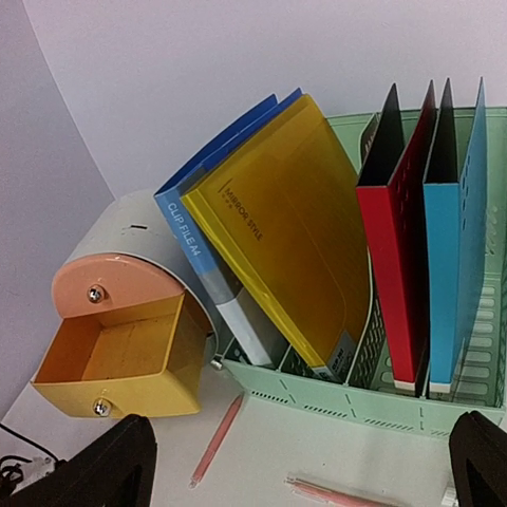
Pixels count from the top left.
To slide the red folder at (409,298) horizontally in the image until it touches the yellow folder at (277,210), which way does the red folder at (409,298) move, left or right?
Left
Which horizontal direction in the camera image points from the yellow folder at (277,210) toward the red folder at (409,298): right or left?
Right
